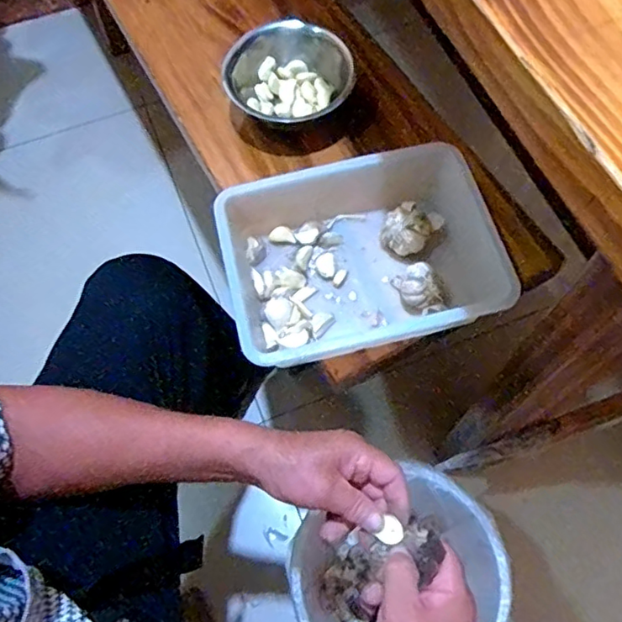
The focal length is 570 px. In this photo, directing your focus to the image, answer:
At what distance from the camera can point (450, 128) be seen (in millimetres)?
728

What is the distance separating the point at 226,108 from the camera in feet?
2.532

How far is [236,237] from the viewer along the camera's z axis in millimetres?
639

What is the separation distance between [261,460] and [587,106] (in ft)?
1.051

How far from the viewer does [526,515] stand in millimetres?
920

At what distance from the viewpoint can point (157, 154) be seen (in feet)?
4.268

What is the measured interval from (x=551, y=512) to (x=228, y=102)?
2.648 ft

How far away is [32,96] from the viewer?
1.315 metres

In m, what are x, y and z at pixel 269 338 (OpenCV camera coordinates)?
(-0.043, 0.028, 0.584)

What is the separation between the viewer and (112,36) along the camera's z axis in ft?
4.385

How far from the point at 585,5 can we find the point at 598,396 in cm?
59.5

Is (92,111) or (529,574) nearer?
(529,574)

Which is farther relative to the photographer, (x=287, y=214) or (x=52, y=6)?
(x=52, y=6)

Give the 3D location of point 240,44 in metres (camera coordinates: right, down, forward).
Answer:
(-0.089, -0.337, 0.715)

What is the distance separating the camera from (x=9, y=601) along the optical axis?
13.02 inches

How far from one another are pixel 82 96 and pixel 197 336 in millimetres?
880

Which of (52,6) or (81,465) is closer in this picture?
(81,465)

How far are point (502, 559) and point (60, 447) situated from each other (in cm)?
48.0

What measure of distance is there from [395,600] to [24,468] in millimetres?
288

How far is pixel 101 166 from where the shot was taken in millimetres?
1274

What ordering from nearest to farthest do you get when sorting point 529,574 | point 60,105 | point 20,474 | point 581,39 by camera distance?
point 581,39 < point 20,474 < point 529,574 < point 60,105

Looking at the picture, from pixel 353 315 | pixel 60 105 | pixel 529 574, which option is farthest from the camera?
pixel 60 105

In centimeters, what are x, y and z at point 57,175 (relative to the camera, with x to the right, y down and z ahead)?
(-56.4, -30.2, 125.9)
